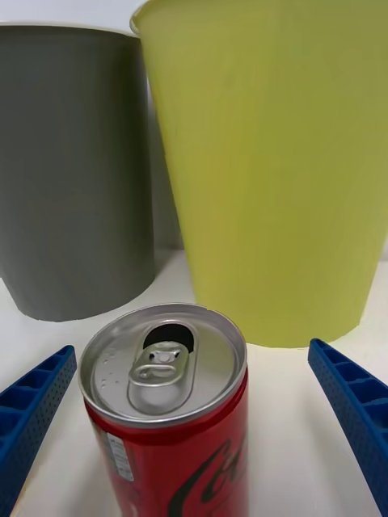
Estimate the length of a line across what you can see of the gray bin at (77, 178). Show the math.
True size ≈ 23.1 cm
Edges: (77, 28), (77, 317)
Size in pixels = 317 - 28 = 289 px
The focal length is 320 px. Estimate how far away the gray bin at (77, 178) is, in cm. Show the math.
Distance = focal length * true size / size in pixels = 320 * 23.1 / 289 = 25.6 cm
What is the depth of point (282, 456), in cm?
17.2
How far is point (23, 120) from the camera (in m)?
0.21
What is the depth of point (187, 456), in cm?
8.5
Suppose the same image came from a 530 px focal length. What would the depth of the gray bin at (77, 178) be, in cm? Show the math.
Distance = focal length * true size / size in pixels = 530 * 23.1 / 289 = 42.4 cm
